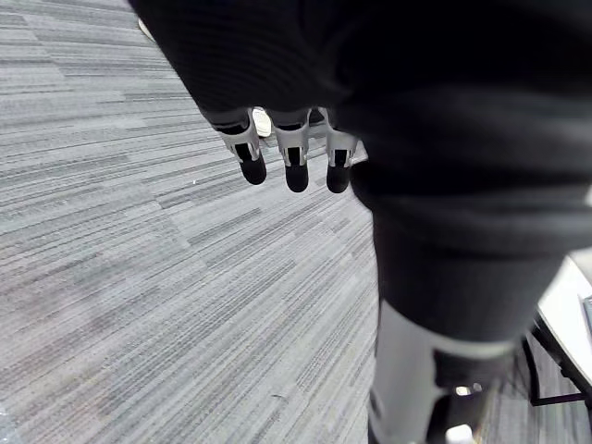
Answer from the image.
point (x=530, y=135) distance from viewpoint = 5.0 centimetres.
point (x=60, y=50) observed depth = 60.3 centimetres.
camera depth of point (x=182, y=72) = 7.6 centimetres.
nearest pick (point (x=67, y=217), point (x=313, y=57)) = Point (x=313, y=57).
